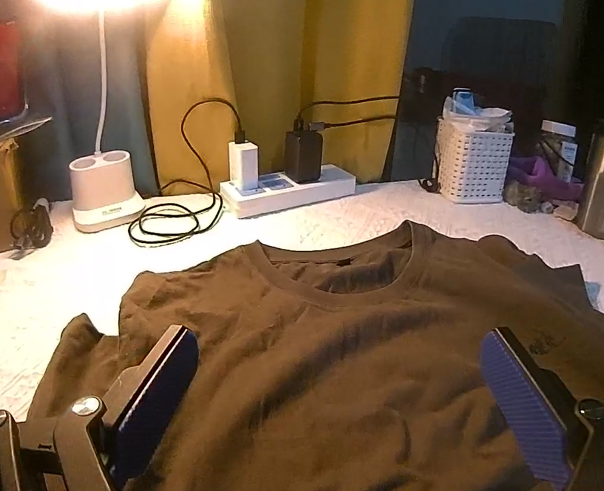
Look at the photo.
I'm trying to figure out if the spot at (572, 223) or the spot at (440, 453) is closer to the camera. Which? the spot at (440, 453)
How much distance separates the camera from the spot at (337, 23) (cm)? 42.4 cm
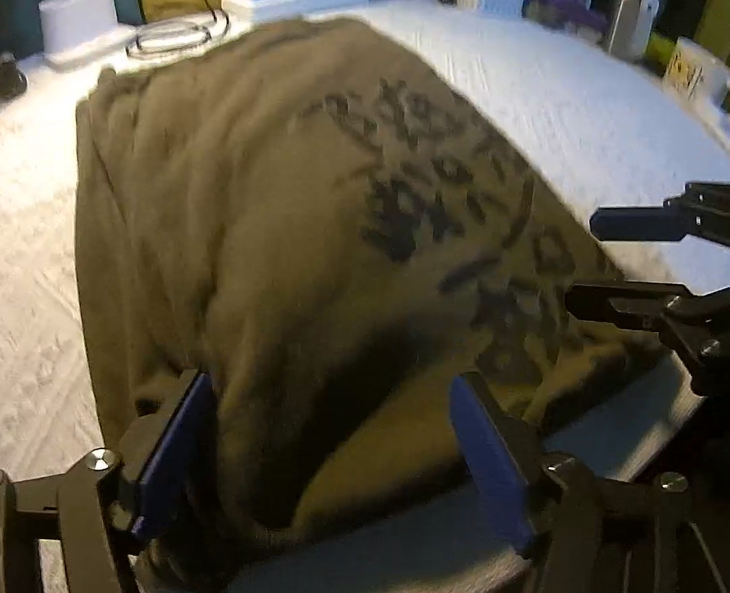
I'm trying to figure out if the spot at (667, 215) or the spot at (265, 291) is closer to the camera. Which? the spot at (265, 291)
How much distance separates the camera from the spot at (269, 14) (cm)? 37.4 cm
